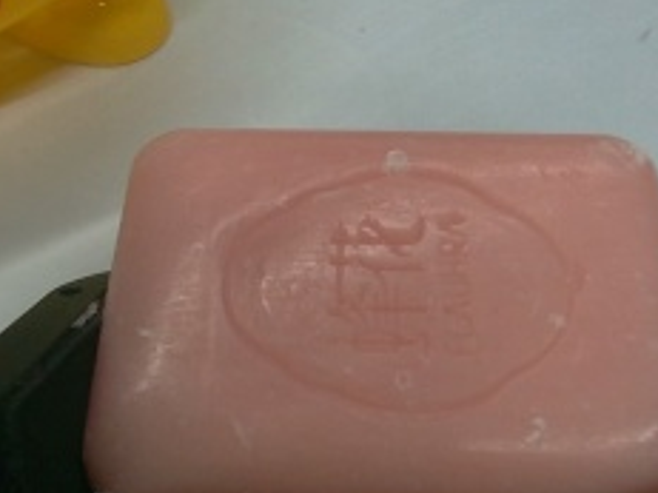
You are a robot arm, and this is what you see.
**does the surface at (505, 112) exceed 30 cm in distance from the camera
Format: JSON**
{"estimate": false}

**From where this photo was taken, how far away is the surface at (260, 149)? Give it in centimeters. Round it. Format: JSON**
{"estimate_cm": 8}

**Report the depth value at the surface at (343, 443). Give it in centimeters. Round it. Format: JSON**
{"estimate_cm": 6}

**From where the camera is, is the surface at (593, 369) the more distant one compared to the surface at (35, 209)? Format: JSON**
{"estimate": false}

**depth of the surface at (411, 468)
Give it in centimeters. Round it. Format: JSON**
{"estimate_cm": 6}

**please estimate depth for the surface at (297, 223)
Give it in centimeters. Round it. Format: JSON**
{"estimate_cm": 7}

